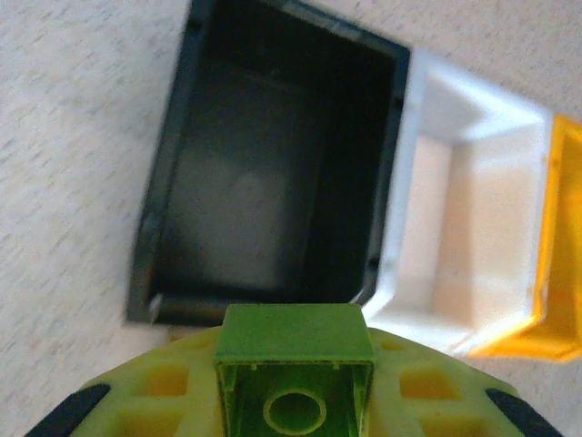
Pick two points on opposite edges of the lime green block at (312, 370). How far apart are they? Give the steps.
True span ≈ 3.1 cm
Edge pixels: (216, 370), (373, 370)
Apparent span = 373 − 216 = 157 px
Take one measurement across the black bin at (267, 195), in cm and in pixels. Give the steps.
True span ≈ 11.7 cm
Edge pixels: (157, 152), (387, 187)
Apparent span = √((387 − 157)² + (187 − 152)²) = 233 px
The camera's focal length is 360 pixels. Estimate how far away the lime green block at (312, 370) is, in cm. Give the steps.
Depth = focal length × true span / apparent span = 360 × 3.1 / 157 = 7.1 cm
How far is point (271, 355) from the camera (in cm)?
6.5
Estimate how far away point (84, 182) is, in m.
0.21
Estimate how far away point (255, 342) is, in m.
0.07
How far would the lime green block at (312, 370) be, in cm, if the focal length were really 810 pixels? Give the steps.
Depth = focal length × true span / apparent span = 810 × 3.1 / 157 = 16.0 cm
